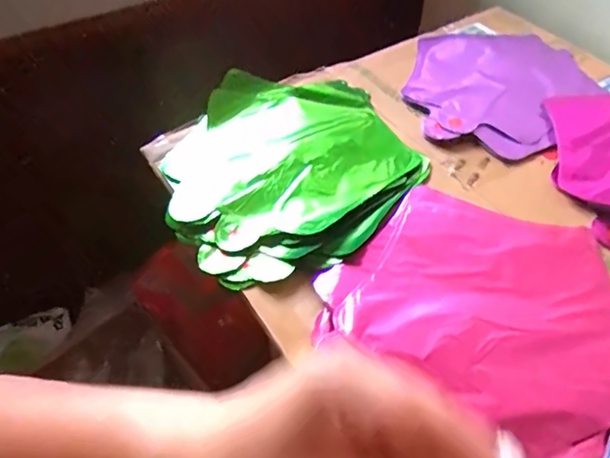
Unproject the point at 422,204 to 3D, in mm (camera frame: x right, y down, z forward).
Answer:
(115, -24, 479)

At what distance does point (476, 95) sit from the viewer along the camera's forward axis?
1.973 feet

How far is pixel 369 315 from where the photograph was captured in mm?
394

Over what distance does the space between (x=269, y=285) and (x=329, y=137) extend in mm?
202

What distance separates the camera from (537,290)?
41.4 cm

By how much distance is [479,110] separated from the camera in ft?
1.89

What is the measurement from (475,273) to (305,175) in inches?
7.62

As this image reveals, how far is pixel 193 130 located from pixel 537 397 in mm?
435

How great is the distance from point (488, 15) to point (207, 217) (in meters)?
0.57

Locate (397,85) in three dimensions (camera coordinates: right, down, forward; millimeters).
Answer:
(119, -185, 631)

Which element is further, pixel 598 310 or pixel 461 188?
pixel 461 188

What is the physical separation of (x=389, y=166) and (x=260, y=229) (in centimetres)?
15.7

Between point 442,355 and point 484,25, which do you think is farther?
point 484,25

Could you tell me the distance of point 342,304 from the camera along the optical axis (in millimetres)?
401

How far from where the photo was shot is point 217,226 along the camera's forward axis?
1.517 ft

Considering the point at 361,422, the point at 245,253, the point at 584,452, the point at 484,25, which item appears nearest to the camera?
the point at 361,422

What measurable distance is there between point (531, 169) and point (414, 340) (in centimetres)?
25.5

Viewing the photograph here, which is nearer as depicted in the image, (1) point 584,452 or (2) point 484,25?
(1) point 584,452

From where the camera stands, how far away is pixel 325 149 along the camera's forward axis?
533 mm

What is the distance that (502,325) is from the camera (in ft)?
1.29

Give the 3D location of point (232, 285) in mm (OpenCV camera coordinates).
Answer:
(-63, 50, 428)

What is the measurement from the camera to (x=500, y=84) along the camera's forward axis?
0.62 meters

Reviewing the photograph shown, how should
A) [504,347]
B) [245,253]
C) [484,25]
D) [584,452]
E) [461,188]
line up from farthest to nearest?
[484,25]
[461,188]
[245,253]
[504,347]
[584,452]
